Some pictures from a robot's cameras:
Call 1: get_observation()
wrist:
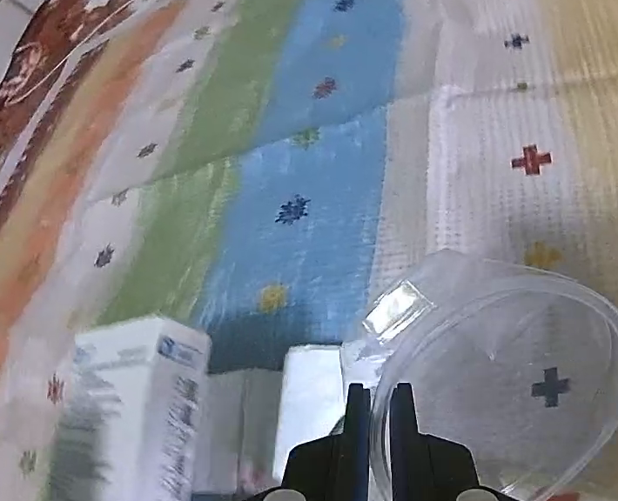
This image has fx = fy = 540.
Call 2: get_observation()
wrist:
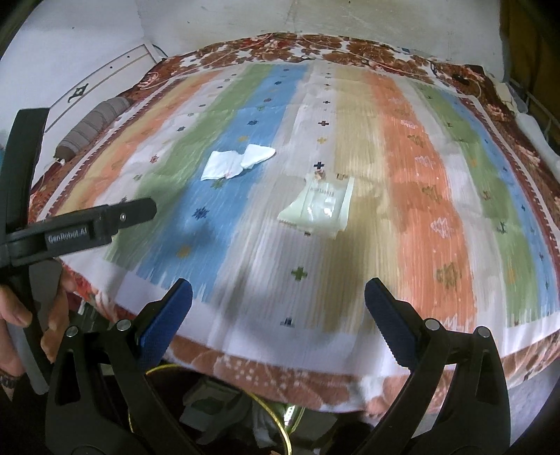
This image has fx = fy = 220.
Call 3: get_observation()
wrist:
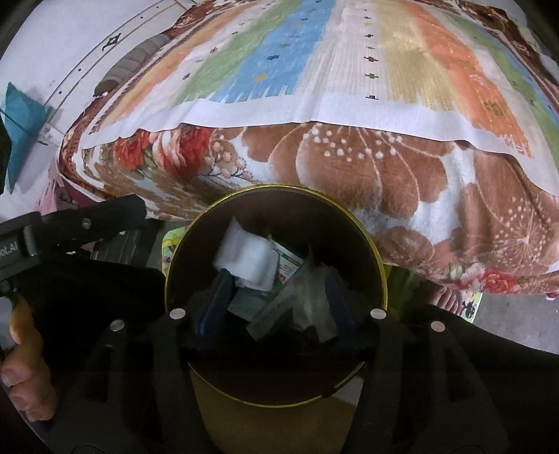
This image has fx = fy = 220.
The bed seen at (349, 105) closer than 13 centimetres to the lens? No
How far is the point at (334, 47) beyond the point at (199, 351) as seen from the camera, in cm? 17.2
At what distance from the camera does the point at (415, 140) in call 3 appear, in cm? 15.0
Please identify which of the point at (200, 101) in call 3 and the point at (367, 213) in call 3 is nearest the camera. point at (367, 213) in call 3
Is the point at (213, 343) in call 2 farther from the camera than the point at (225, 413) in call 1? No
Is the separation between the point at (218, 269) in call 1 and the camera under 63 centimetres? Yes
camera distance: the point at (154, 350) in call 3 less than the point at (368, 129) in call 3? Yes
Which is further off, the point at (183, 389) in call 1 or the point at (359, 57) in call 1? point at (359, 57) in call 1
